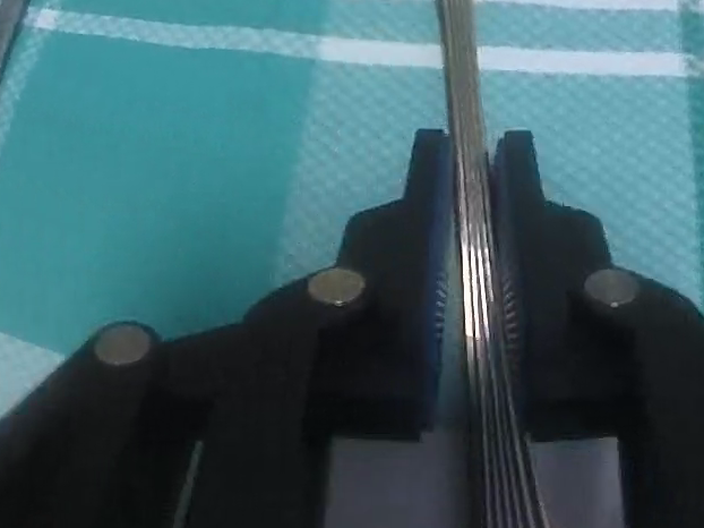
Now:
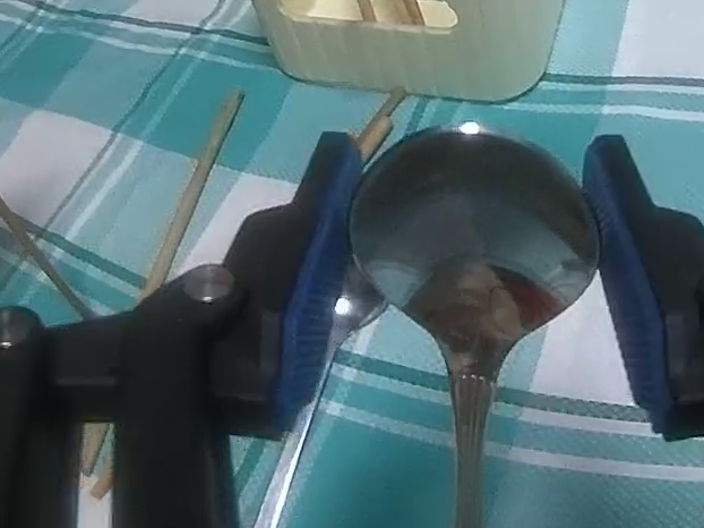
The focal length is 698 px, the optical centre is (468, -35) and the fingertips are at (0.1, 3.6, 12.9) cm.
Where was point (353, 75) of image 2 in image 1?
out of view
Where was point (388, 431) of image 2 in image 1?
[126, 38]
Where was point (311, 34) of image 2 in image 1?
out of view
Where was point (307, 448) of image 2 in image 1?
out of view
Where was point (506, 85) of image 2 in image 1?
out of view
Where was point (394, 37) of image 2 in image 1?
out of view
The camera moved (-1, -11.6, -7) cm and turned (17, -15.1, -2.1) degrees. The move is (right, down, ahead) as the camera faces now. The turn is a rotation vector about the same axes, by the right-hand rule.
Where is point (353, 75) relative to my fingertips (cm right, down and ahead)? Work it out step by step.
In image 1: out of view, so can't triangulate
Depth: about 36.9 cm
Right of the camera = (x - centre x) * depth / focal length = (353 - 468) * 36.9 / 698 = -6.1 cm
Down from the camera = (y - centre y) * depth / focal length = (75 - (-35)) * 36.9 / 698 = 5.8 cm
From the fingertips = (right, down, depth) - fingertips = (-6.1, 5.8, 36.9) - (0.1, 3.6, 12.9) = (-6.2, 2.2, 24.0) cm
Between the fingers? no
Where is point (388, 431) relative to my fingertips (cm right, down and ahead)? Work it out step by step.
In image 1: (126, 38)
Lens distortion: too large to triangulate
Depth: about 21.7 cm
Right of the camera: about -3.0 cm
Down from the camera: about 17.4 cm
From the fingertips = (right, down, depth) - fingertips = (-3.0, 17.4, 21.7) - (0.1, 3.6, 12.9) = (-3.1, 13.8, 8.8) cm
Between the fingers? no
